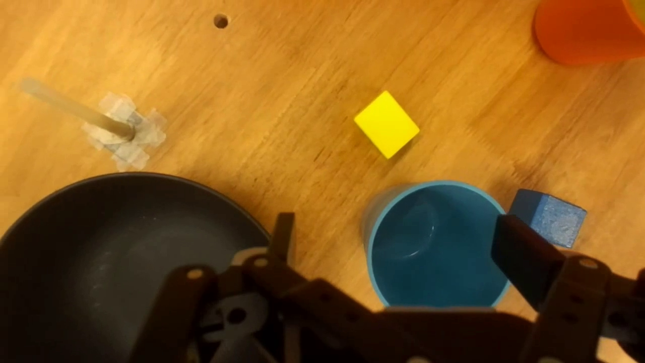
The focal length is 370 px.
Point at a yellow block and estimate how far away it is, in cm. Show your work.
Location: (386, 124)
Edges: (369, 104), (405, 145)
Size in the image = sqrt((405 - 369)^2 + (145 - 104)^2) = 55 px
Physical size: about 3.5 cm
Depth = focal length * physical size / size in the image = 370 * 3.5 / 55 = 23.5 cm
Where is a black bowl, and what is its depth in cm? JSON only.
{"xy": [125, 226], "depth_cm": 24.7}
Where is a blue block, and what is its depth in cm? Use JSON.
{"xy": [555, 219], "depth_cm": 24.7}
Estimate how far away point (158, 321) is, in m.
0.089
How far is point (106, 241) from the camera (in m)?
0.246
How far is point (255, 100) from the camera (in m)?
0.257
